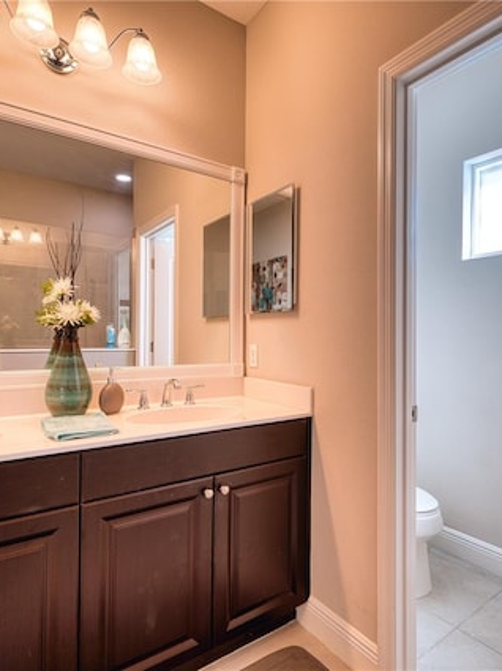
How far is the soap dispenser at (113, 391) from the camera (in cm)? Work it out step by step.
Edge pixels: (114, 370), (99, 408)
Actual span ≈ 16.3 cm
Span in the image = √((114 - 99)² + (408 - 370)²) = 41 px
Focal length ≈ 410 px
Distance = focal length × actual span / span in the image = 410 × 16.3 / 41 = 163.0 cm
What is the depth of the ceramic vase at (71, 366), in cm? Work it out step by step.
Edge pixels: (68, 327), (68, 416)
Actual span ≈ 32.7 cm
Span in the image = 416 - 327 = 89 px
Distance = focal length × actual span / span in the image = 410 × 32.7 / 89 = 150.6 cm
